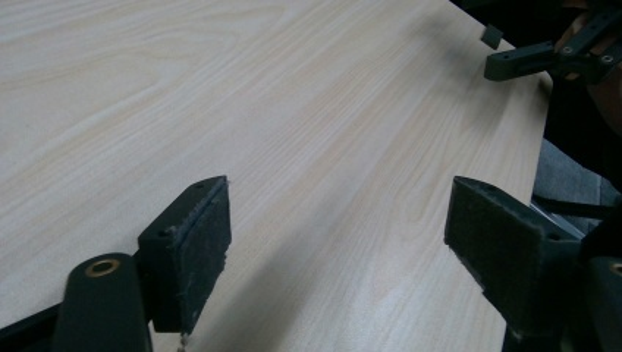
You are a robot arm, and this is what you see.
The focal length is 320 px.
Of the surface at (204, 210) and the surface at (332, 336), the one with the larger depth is the surface at (332, 336).
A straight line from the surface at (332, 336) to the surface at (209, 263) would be 8.0 centimeters long.
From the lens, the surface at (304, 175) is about 17.5 centimeters away.
